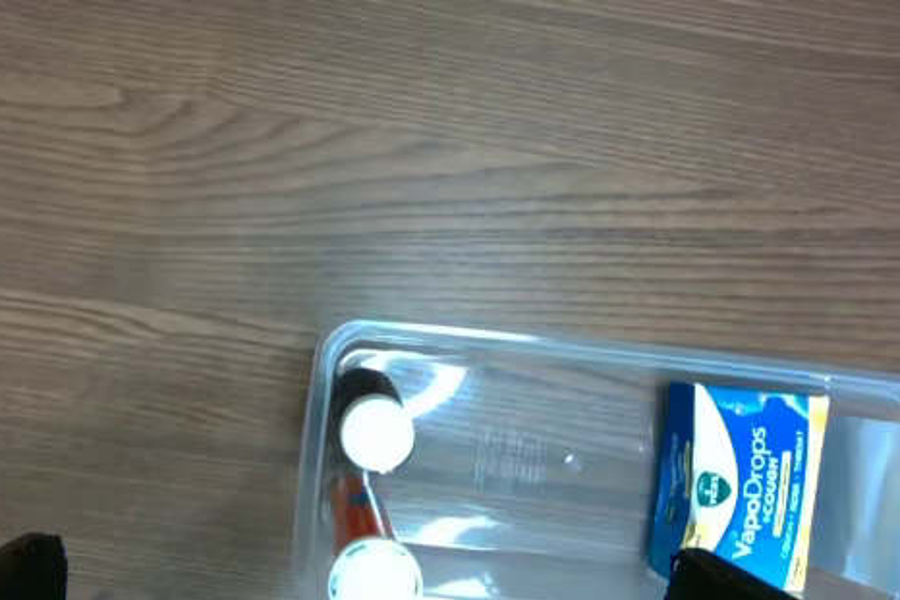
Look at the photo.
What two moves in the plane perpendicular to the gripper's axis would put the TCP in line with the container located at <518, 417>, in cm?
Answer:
Move 9.1 cm right and 12.8 cm down.
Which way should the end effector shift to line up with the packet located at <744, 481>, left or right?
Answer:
The answer is right.
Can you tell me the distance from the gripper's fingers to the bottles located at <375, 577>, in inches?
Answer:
3.5 in in a straight line.
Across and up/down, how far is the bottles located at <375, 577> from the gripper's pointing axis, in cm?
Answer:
You'd move 0.4 cm right and 6.4 cm down.
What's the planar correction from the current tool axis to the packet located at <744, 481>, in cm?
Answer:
It's 20.3 cm right and 13.7 cm down in the gripper's frame.
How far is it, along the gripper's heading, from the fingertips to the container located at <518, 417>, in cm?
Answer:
24.6 cm.
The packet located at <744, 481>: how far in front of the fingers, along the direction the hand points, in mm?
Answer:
Looks like 197 mm.
